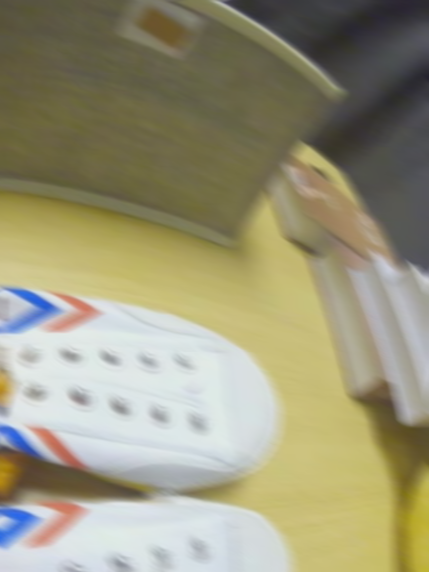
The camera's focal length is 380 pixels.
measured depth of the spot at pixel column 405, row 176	86.0 cm
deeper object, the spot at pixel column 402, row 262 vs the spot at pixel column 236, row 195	the spot at pixel column 402, row 262
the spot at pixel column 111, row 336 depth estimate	15.5 cm
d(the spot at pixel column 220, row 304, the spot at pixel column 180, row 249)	5.6 cm
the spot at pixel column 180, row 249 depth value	30.1 cm
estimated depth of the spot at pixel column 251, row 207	31.4 cm
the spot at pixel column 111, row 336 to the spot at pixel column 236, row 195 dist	18.7 cm
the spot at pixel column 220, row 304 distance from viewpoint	28.8 cm
